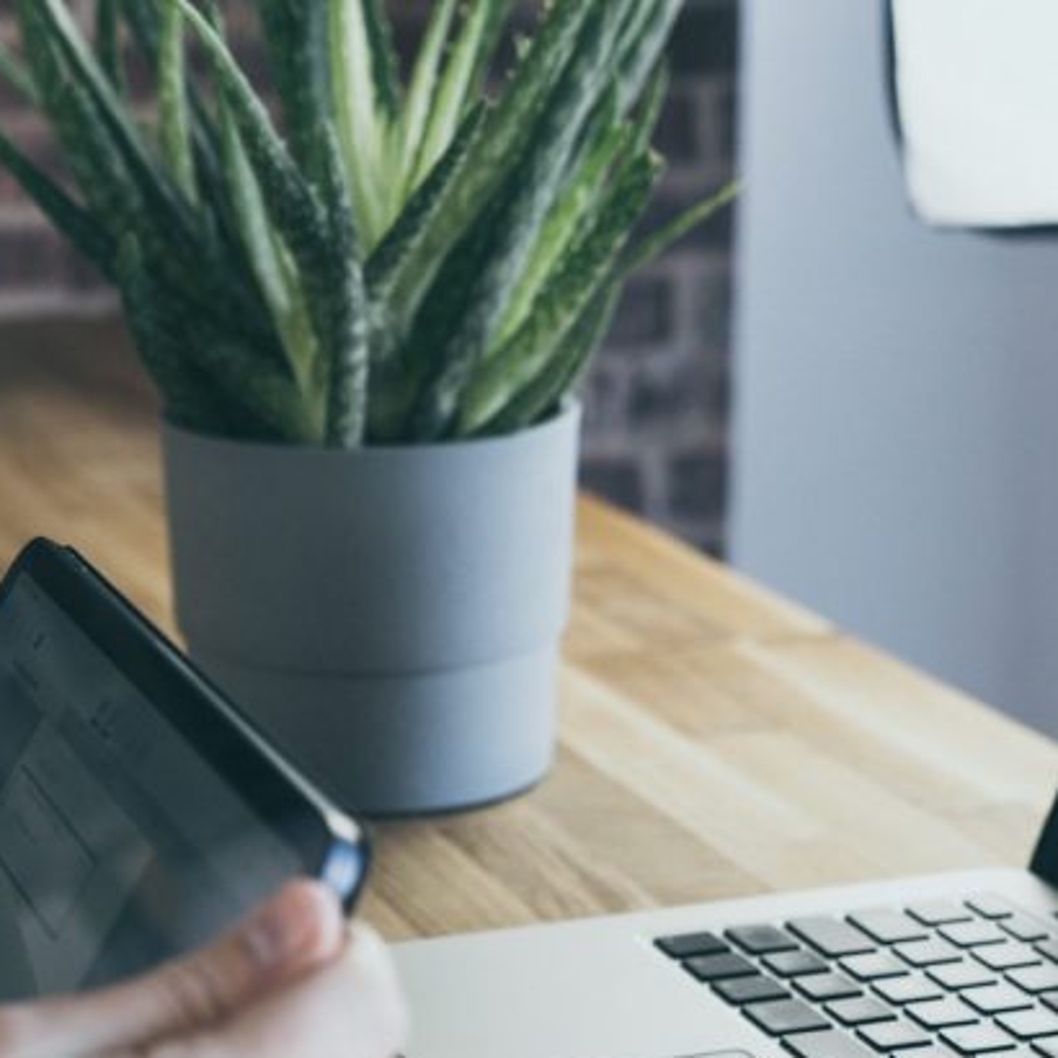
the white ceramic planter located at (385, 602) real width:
0.16 meters
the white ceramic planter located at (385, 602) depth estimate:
1.48 meters
